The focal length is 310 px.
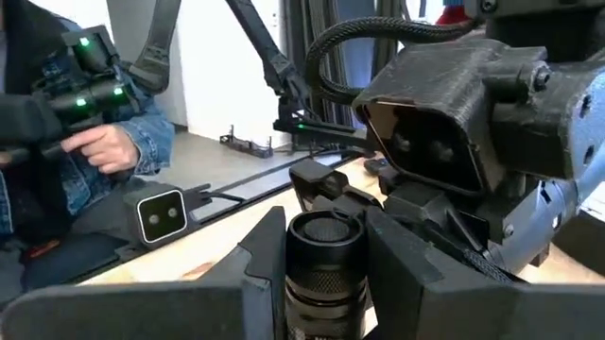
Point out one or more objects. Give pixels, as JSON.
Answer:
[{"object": "controller", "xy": [90, 104]}]

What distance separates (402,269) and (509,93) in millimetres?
85

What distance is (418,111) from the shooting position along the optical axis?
118mm

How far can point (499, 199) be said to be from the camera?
4.95 inches

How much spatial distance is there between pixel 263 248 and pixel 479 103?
3.66 inches

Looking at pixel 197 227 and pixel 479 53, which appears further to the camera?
pixel 197 227

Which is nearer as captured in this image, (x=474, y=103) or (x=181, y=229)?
(x=474, y=103)

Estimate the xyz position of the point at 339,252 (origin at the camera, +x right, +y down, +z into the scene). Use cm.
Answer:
(1.1, 2.2, 8.1)

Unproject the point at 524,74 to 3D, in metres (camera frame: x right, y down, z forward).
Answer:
(0.077, -0.034, 0.104)

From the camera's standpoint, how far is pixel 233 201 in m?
0.401

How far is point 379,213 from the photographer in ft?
0.305

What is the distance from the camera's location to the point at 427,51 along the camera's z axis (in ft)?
0.442

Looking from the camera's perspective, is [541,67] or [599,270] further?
[599,270]

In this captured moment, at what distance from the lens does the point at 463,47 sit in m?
0.123

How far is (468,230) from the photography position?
5.04 inches

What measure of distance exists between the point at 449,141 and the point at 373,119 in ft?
0.115

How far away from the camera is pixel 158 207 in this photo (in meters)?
0.300
